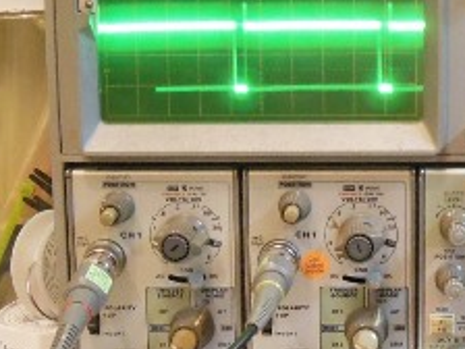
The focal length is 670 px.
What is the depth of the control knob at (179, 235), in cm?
26.4
